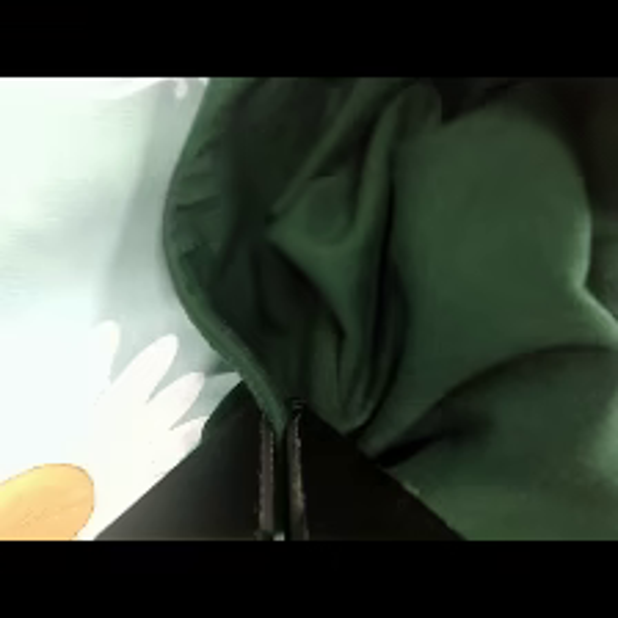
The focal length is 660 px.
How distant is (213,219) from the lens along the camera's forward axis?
0.169m

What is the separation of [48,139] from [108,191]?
1.9 centimetres

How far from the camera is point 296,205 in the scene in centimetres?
17.4

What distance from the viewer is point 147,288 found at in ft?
0.558

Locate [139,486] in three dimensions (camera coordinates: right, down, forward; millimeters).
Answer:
(-45, 51, 201)

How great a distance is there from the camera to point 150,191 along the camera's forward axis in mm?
158

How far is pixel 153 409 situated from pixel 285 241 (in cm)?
6.3

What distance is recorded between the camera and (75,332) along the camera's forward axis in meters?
0.161

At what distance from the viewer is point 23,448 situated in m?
0.165

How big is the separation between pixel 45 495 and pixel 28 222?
0.077 m

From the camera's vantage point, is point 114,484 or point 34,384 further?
point 114,484

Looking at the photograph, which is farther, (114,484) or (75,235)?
(114,484)

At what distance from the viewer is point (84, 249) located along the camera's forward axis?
15.3 centimetres

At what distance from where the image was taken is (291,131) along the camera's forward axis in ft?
0.558

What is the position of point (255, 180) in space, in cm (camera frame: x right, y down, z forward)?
(-0.8, -3.6, 17.0)

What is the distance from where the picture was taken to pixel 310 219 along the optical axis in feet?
0.567

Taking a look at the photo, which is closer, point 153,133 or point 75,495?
point 153,133

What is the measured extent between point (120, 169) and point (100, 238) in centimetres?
1.7

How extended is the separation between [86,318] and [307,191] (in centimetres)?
6.5

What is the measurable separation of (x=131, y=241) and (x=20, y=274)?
0.027m

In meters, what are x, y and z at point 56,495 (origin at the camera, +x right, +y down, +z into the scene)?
(-0.063, 0.048, 0.179)
